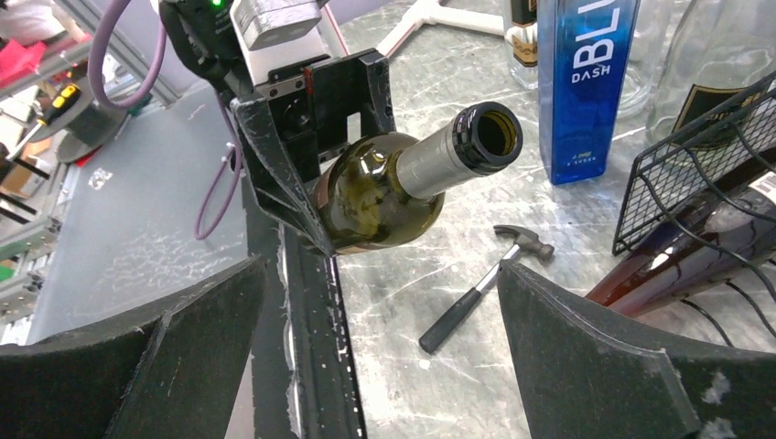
[request] Give the label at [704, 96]'s location relative to the fingertip point as (x, y, z) in centimetres; axes follow the camera with x right, y down, z forward.
[reply] (27.5, -12.4, 19.3)
[request] Tell me where the green wine bottle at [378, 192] is, measured from the fingertips: x, y, z in centimetres, camera axes x right, y down, z forward.
[reply] (-0.4, -3.3, 7.7)
